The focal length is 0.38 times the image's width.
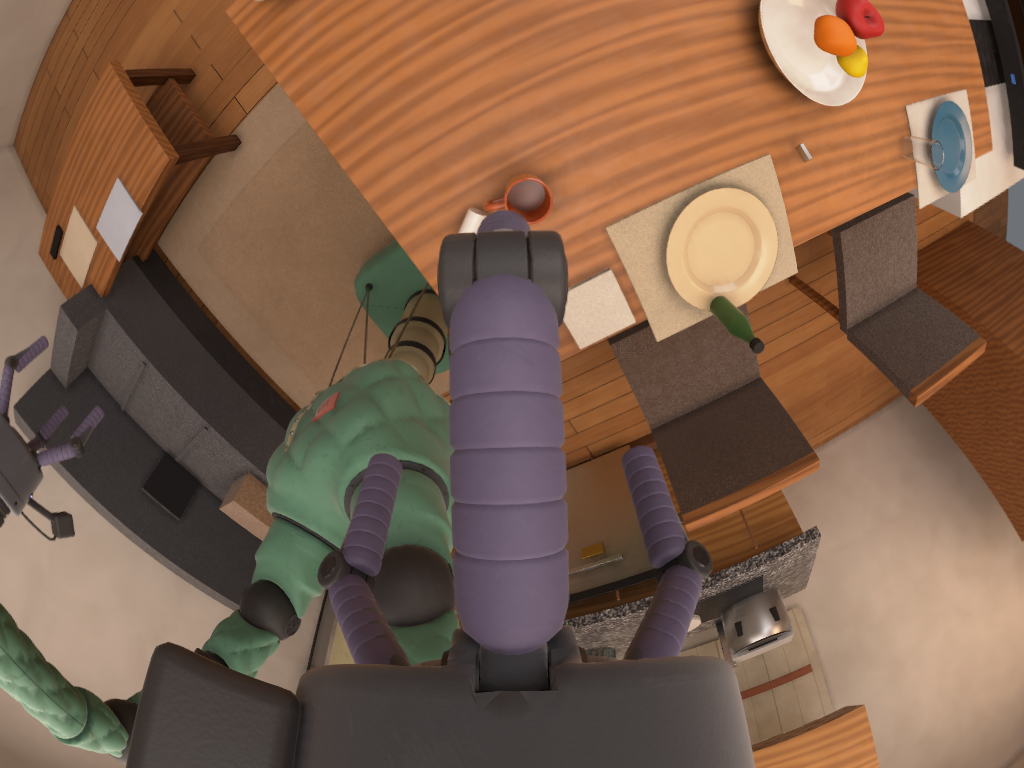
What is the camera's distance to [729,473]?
1052mm

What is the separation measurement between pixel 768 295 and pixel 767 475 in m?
0.962

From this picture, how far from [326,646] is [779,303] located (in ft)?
10.268

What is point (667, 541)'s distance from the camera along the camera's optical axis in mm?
112

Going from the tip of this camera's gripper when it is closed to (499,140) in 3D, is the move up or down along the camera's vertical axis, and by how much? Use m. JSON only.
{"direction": "up", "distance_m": 0.415}

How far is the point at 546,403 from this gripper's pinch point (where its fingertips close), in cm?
9.0

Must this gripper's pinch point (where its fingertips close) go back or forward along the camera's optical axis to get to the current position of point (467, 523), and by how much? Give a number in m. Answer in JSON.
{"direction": "back", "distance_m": 0.093}

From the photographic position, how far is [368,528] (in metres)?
0.118

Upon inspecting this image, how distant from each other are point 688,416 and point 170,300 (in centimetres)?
224.8

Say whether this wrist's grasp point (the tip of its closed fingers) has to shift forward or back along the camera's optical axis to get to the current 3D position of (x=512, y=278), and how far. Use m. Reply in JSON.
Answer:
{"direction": "back", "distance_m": 0.087}

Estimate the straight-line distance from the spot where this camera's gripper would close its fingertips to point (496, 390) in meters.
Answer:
0.091

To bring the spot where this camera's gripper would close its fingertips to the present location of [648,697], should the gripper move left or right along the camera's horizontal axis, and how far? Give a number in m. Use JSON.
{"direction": "right", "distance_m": 0.016}

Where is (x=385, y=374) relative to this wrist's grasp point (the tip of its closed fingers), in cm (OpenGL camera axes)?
(-21.8, 2.3, -52.2)

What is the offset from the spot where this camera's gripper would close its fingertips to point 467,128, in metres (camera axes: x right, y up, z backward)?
(-0.074, 0.433, -0.423)

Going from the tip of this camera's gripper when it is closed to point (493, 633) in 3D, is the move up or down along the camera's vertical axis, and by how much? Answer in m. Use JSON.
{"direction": "down", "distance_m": 0.020}

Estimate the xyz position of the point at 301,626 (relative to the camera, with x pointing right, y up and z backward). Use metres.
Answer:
(-1.327, -1.529, -1.890)

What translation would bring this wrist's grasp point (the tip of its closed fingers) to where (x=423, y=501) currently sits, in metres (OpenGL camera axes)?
(-0.117, -0.150, -0.365)

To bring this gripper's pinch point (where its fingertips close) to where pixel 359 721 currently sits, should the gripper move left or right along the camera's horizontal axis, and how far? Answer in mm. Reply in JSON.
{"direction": "left", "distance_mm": 17}

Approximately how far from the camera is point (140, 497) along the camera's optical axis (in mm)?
1204

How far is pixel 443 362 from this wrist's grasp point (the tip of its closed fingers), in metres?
1.353
